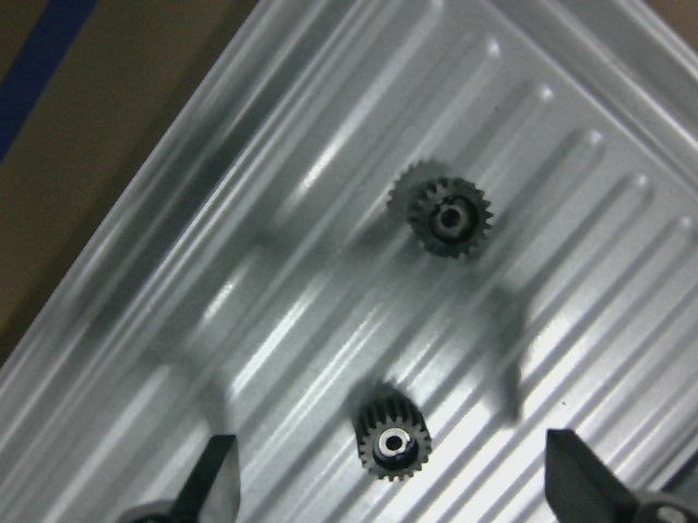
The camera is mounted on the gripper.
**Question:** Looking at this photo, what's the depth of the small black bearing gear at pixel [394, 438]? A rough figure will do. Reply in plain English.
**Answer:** 6 in or so.

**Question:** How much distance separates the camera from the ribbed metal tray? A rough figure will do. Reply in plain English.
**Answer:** The ribbed metal tray sits about 6 in away.

